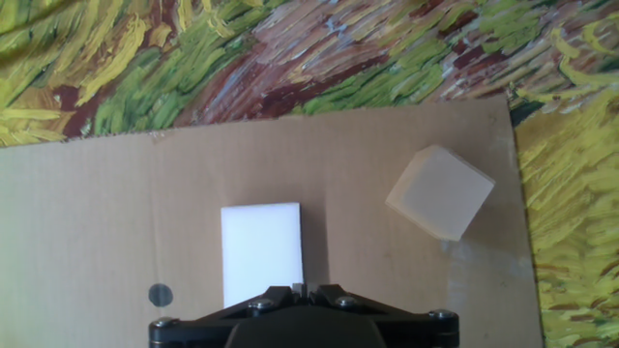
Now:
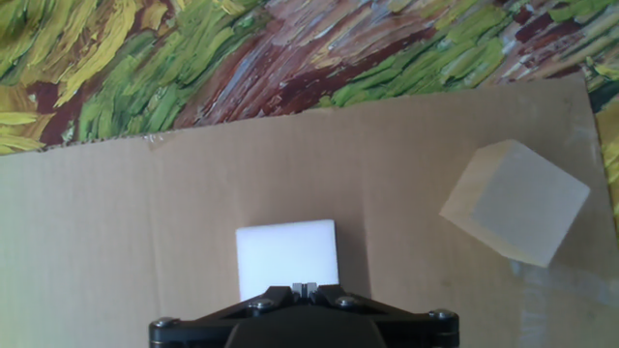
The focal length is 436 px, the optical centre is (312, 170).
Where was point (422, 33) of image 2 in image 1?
[378, 58]
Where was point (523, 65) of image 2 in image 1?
[458, 87]
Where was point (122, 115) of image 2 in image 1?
[131, 115]
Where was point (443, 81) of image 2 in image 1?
[393, 98]
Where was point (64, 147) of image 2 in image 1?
[82, 139]
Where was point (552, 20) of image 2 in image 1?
[484, 52]
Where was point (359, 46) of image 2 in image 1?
[326, 67]
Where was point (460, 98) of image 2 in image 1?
[406, 111]
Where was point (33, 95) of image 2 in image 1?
[58, 96]
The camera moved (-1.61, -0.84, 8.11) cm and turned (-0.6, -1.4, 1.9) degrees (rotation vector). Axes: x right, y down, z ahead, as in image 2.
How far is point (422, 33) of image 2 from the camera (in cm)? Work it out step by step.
In image 1: (378, 58)
Lens distortion: small
With the camera's turn undone = (378, 58) rotated by (0.6, 1.4, -1.9) degrees = (385, 50)
Disparity in x = 385 - 422 = -37 px
Pixels from centre = 385 - 312 = 73 px
Depth = (focal length * move right - pixels from centre * move ahead) / disparity = (436 * (-1.61) - 73 * 8.11) / (-37) = (-701.96 - 592.03) / (-37) = -1293.99 / (-37) = 35.0 cm
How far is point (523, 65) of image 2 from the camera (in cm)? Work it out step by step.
In image 1: (458, 87)
Lens distortion: small
With the camera's turn undone = (458, 87) rotated by (0.6, 1.4, -1.9) degrees = (467, 77)
Disparity in x = 467 - 523 = -56 px
Pixels from centre = 467 - 312 = 155 px
Depth = (focal length * move right - pixels from centre * move ahead) / disparity = (436 * (-1.61) - 155 * 8.11) / (-56) = (-701.96 - 1257.05) / (-56) = -1959.01 / (-56) = 35.0 cm
